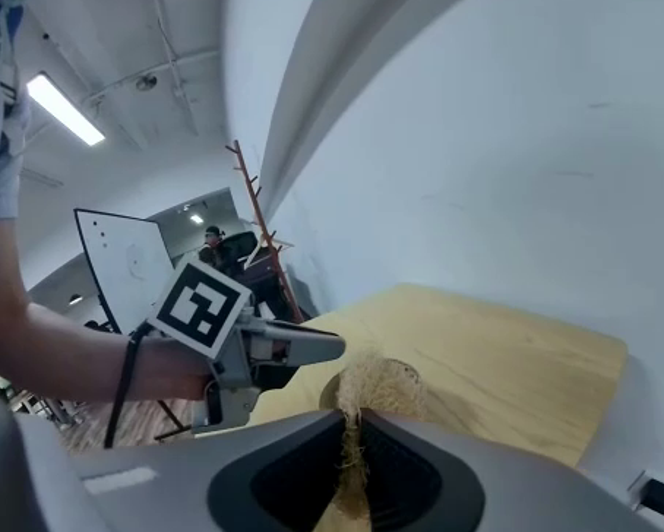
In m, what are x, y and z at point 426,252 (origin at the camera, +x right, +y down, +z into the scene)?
(0.241, -0.040, 0.540)

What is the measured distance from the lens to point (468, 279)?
43.5cm

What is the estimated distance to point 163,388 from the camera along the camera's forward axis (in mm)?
156

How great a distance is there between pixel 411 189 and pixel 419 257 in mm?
182

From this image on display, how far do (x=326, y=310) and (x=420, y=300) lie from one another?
4.197 feet

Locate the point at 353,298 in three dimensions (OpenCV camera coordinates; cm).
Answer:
(10.8, 16.8, 111.6)

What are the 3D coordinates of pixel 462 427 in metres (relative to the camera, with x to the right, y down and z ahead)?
(0.140, 0.171, 0.173)

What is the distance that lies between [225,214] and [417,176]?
4.491m

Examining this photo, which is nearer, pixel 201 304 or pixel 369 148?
pixel 201 304

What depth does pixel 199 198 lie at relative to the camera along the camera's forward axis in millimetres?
3108

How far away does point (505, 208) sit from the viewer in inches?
12.50

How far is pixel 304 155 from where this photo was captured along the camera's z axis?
1.054m

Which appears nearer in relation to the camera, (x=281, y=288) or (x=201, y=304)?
(x=201, y=304)

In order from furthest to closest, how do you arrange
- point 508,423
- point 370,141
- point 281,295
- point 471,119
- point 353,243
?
point 281,295 > point 353,243 > point 370,141 > point 471,119 > point 508,423

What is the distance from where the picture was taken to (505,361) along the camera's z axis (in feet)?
0.763

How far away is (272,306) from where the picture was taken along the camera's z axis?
1.575 metres

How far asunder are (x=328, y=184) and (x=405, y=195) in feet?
1.537

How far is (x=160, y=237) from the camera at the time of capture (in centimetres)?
208.0

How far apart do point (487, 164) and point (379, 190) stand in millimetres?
343

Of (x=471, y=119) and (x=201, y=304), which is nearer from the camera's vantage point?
(x=201, y=304)

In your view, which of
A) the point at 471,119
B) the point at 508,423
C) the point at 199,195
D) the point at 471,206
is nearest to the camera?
the point at 508,423

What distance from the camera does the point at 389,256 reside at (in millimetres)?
703

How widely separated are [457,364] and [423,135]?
45.6 centimetres
